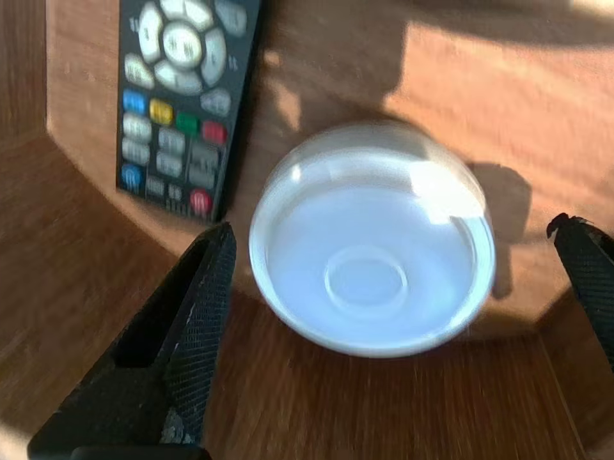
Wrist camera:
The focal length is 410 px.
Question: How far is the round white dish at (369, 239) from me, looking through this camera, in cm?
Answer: 12.5 centimetres

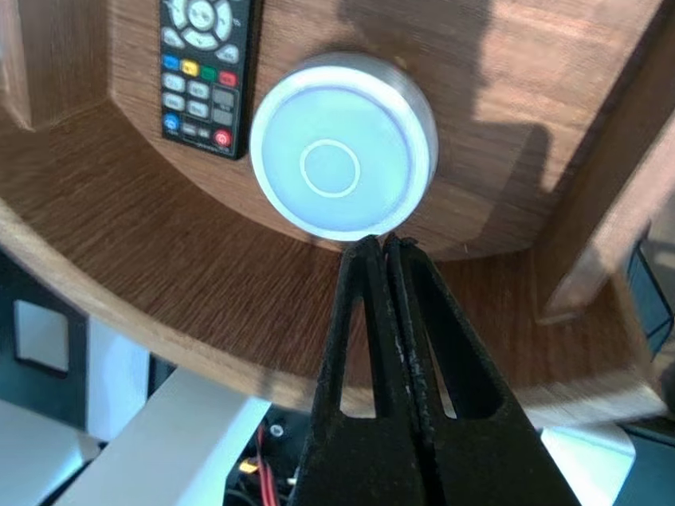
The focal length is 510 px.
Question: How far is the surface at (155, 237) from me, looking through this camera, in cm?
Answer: 27.2 centimetres

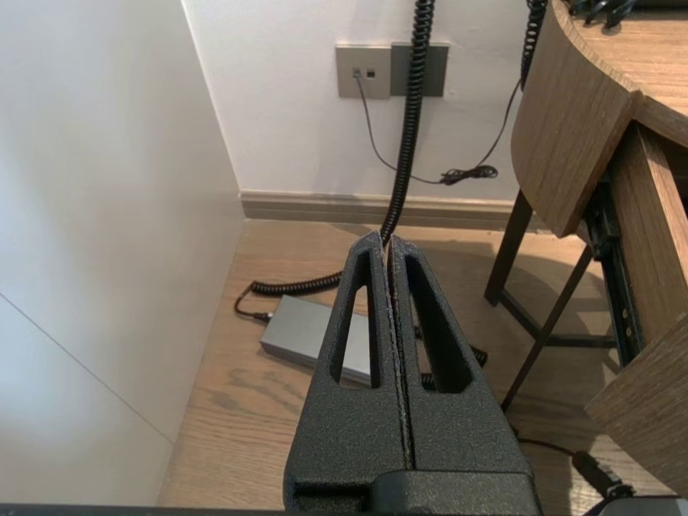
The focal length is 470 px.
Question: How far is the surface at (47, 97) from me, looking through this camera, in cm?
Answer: 45.1 centimetres

